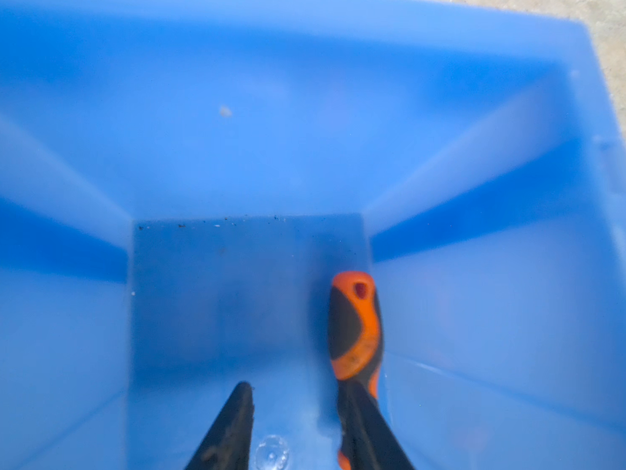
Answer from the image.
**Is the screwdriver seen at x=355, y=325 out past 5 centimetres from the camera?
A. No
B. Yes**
B

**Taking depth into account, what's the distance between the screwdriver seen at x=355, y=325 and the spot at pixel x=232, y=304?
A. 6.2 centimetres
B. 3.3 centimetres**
A

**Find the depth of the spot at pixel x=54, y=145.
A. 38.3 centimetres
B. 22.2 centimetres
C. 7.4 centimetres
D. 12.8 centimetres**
C

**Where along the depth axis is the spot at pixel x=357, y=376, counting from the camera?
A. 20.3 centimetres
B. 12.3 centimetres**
B

